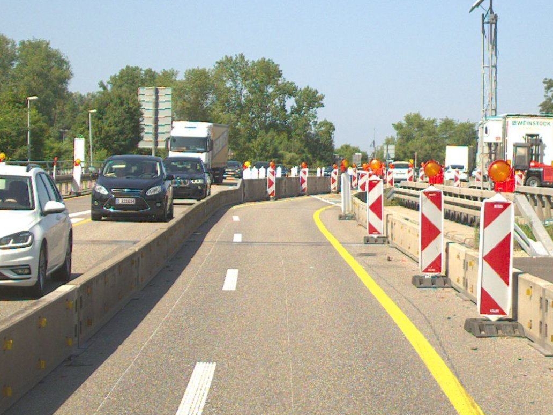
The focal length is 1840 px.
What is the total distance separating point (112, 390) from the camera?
12196 mm

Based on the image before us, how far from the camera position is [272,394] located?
11907mm

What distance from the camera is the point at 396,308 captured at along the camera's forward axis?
19.0 metres

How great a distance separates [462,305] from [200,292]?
3096 mm

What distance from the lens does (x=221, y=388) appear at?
12.2 metres

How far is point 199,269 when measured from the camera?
976 inches

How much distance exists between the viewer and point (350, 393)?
12.0 meters

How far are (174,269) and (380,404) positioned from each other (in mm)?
13128

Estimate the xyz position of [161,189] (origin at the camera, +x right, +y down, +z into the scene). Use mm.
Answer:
(-2776, -428, 44289)

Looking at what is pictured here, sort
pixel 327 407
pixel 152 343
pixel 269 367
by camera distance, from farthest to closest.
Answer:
pixel 152 343 > pixel 269 367 > pixel 327 407

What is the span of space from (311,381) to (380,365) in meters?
1.12

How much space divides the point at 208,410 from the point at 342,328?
5.43 meters

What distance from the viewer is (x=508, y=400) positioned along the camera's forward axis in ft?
38.3

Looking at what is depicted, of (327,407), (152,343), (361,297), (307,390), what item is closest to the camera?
(327,407)

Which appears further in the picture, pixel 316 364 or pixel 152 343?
pixel 152 343

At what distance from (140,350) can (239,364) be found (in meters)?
1.19

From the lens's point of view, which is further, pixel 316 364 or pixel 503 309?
pixel 503 309

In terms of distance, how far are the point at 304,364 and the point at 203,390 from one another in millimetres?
1740

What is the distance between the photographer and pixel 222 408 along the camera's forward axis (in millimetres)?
11200

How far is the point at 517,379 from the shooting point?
1290 centimetres

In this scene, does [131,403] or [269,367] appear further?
[269,367]

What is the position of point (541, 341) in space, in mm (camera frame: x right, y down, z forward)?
(2297, 1153, 15865)

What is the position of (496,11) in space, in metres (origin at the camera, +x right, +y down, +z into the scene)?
(5.99, -5.29, 49.72)
